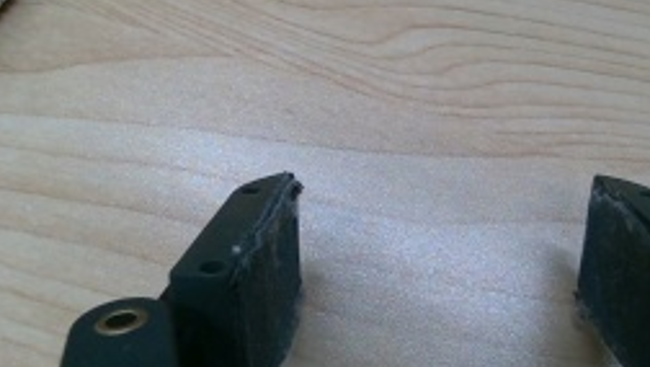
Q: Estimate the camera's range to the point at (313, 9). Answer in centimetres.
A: 14.7 centimetres
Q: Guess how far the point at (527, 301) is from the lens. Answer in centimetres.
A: 10.2 centimetres
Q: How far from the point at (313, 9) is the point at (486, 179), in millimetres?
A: 65 millimetres
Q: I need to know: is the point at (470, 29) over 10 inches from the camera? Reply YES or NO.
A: NO
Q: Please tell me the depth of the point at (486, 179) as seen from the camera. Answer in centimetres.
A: 11.6 centimetres
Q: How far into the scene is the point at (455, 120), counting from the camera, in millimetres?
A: 125 millimetres
